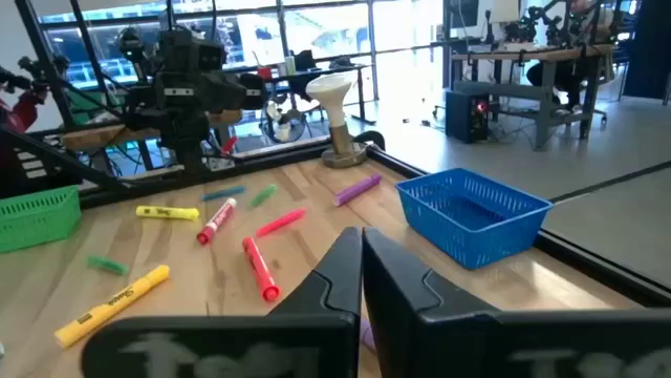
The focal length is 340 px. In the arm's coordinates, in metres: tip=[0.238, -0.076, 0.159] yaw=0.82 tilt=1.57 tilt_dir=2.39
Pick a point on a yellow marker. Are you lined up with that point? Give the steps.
Yellow marker: at (101, 313)
Going straight down, the gripper lands: below the picture
Error right in the picture ≈ -0.272 m
Error up in the picture ≈ 0.180 m
Picture right, in the arm's axes = (cos(yaw), sin(yaw)) = (cos(0.82), sin(0.82)) = (0.682, 0.731)
Picture up, in the arm's axes = (-sin(yaw), cos(yaw)) = (-0.731, 0.682)
Move = error right × picture right + error up × picture up = -0.272 × (0.682, 0.731) + 0.180 × (-0.731, 0.682) = (-0.317, -0.076) m
Goal = tip + move = (0.238, -0.076) + (-0.317, -0.076) = (-0.079, -0.152) m
Length of the move = √((-0.317)² + (-0.076)²) = 0.326 m
Lined up (within 0.02 m)? 0.326 ≥ 0.02, so no
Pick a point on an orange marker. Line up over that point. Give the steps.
Orange marker: at (295, 215)
Going straight down, the gripper lands: below the picture
Error right in the picture ≈ -0.093 m
Error up in the picture ≈ 0.373 m
Picture right, in the arm's axes = (cos(yaw), sin(yaw)) = (cos(0.82), sin(0.82)) = (0.682, 0.731)
Picture up, in the arm's axes = (-sin(yaw), cos(yaw)) = (-0.731, 0.682)
Move = error right × picture right + error up × picture up = -0.093 × (0.682, 0.731) + 0.373 × (-0.731, 0.682) = (-0.336, 0.186) m
Goal = tip + move = (0.238, -0.076) + (-0.336, 0.186) = (-0.098, 0.110) m
Length of the move = √((-0.336)² + 0.186²) = 0.384 m
Lined up before the move (within 0.02 m)? 0.384 ≥ 0.02, so no
